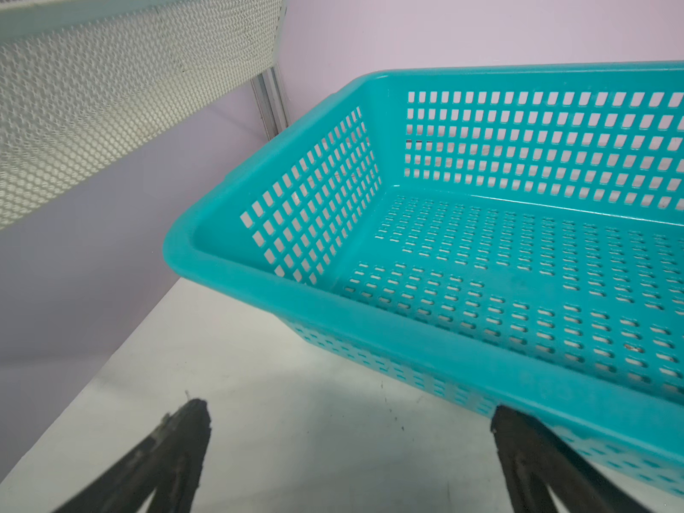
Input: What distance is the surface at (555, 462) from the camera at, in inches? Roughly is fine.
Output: approx. 3 in
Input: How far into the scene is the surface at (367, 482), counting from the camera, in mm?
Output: approx. 148 mm
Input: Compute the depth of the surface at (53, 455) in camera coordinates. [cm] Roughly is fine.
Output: approx. 19 cm
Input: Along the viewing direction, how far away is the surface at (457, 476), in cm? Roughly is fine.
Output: approx. 14 cm
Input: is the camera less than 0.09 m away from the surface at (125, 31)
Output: no
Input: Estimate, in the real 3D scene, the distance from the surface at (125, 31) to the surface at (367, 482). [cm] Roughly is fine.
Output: approx. 22 cm
